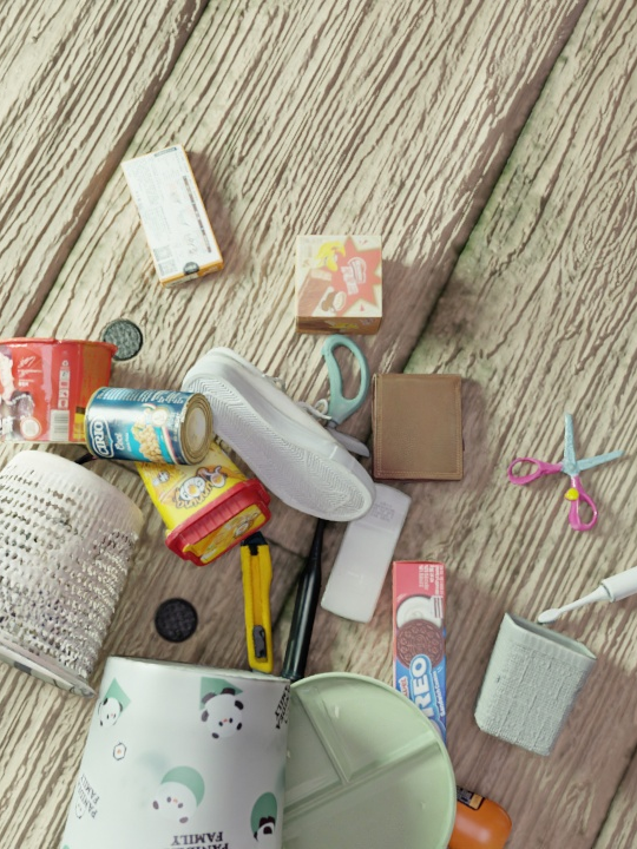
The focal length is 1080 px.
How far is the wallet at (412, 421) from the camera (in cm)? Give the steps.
Edges: (415, 373), (415, 481)
Physical size across the line of sight ~ 11.8 cm
Size in pixels = 481 - 373 = 108 px
Depth = focal length * physical size / size in pixels = 1080 * 11.8 / 108 = 118.0 cm
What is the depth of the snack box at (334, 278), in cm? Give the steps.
Edges: (339, 235), (339, 333)
Physical size across the line of sight ~ 10.8 cm
Size in pixels = 333 - 235 = 98 px
Depth = focal length * physical size / size in pixels = 1080 * 10.8 / 98 = 119.0 cm
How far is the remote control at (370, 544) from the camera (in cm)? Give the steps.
Edges: (386, 484), (342, 618)
Physical size across the line of sight ~ 15.3 cm
Size in pixels = sqrt((386 - 342)**2 + (618 - 484)**2) = 141 px
Depth = focal length * physical size / size in pixels = 1080 * 15.3 / 141 = 117.2 cm
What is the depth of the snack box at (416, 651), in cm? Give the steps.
Edges: (439, 562), (442, 736)
Physical size across the line of sight ~ 18.4 cm
Size in pixels = sqrt((442 - 439)**2 + (736 - 562)**2) = 174 px
Depth = focal length * physical size / size in pixels = 1080 * 18.4 / 174 = 114.2 cm
